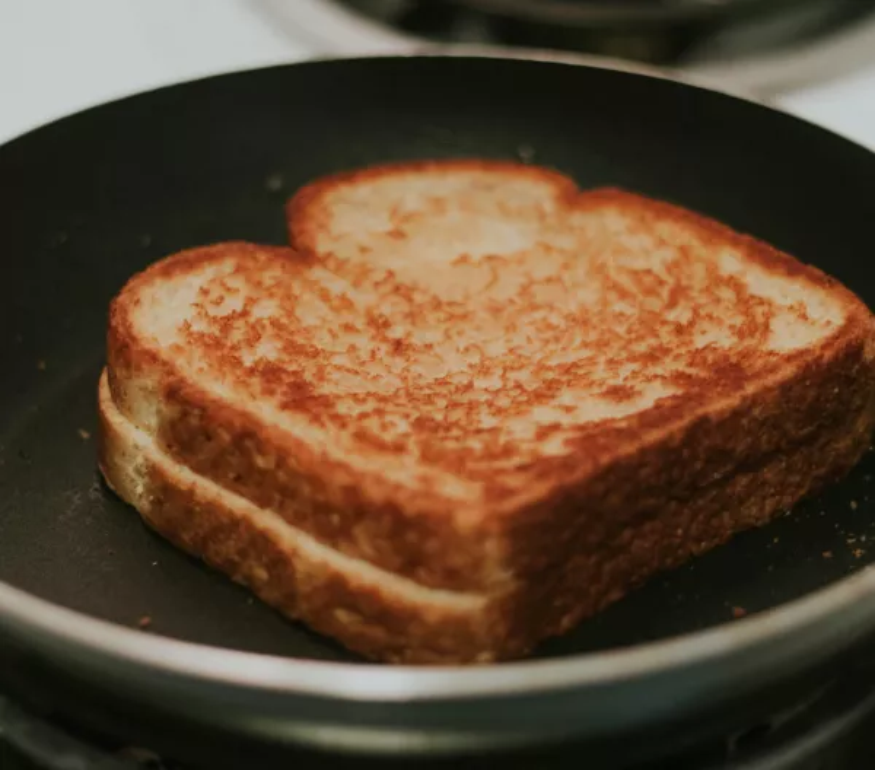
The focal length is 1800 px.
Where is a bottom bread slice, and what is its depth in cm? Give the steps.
Position in the image: (288, 559)
Opposite edges: (101, 454), (474, 658)
Span in the image = √((474 - 101)² + (658 - 454)²) = 425 px
Actual span ≈ 8.5 cm
Depth = focal length × actual span / span in the image = 1800 × 8.5 / 425 = 36.0 cm
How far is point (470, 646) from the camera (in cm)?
34.1
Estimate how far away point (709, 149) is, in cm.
49.4
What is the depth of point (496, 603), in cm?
33.8
